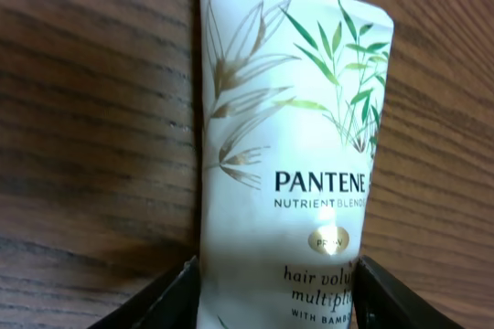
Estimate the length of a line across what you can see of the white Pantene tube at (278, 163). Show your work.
Real size ≈ 5.1 cm
Edges: (203, 163), (373, 165)
Size in the image = √((373 − 203)² + (165 − 163)²) = 170 px
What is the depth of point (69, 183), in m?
0.085
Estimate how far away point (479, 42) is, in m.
0.159
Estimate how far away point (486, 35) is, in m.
0.160
